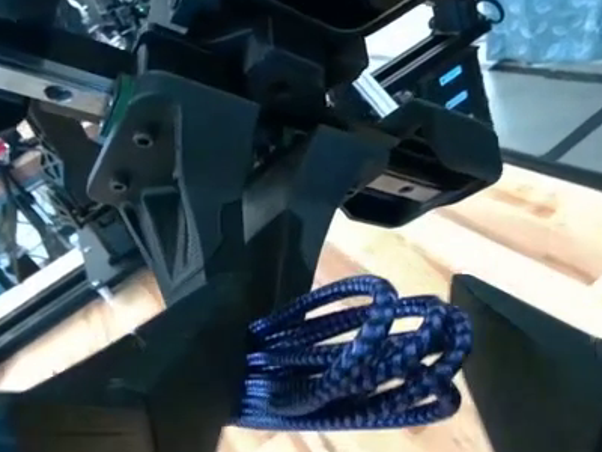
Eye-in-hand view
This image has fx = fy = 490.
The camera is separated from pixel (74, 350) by 0.563 m.
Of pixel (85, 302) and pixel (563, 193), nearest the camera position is pixel (563, 193).
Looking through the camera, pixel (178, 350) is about 0.070 m away.
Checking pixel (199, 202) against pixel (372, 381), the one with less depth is pixel (372, 381).
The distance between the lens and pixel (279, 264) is 0.134 m.
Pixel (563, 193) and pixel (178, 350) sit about 0.451 m from each other.
